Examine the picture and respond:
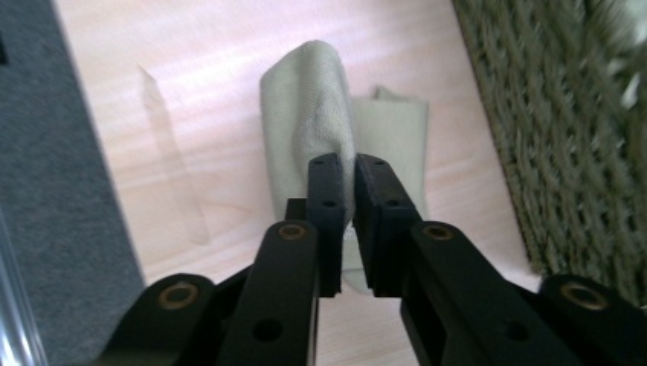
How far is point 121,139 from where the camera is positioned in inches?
6.21

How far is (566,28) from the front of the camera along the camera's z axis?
0.350 ft

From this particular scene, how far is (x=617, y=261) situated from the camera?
117 mm

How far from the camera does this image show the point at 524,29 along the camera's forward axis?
124 mm

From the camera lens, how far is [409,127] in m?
0.158

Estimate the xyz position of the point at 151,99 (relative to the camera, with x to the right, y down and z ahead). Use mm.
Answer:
(-82, -40, 158)

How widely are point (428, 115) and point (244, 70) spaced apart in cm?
9.2

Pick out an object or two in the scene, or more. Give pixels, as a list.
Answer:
- pale green sock (312, 128)

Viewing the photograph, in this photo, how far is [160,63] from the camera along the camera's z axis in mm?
158

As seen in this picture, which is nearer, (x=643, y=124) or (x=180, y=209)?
(x=643, y=124)

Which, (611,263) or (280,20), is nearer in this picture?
(611,263)

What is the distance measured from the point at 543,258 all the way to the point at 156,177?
188mm

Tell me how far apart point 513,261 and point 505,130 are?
0.066 m

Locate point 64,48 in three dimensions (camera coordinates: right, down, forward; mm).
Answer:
(-598, -313, 762)

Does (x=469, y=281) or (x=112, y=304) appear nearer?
(x=469, y=281)

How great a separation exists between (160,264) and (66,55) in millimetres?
861

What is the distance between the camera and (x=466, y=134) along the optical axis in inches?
6.46

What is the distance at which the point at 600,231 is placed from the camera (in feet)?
0.392
